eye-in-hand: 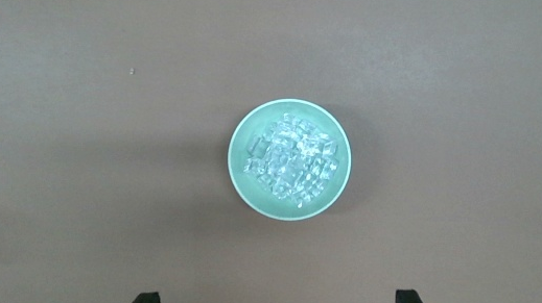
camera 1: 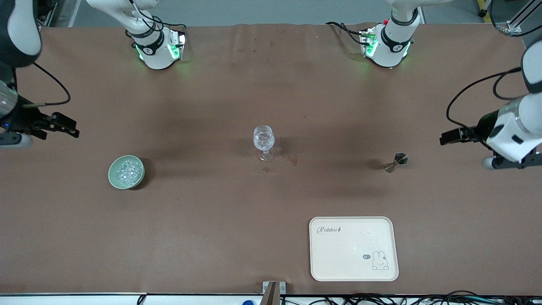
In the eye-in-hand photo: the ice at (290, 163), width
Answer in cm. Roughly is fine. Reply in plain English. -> The real width of the ice at (290, 163) is roughly 10 centimetres.
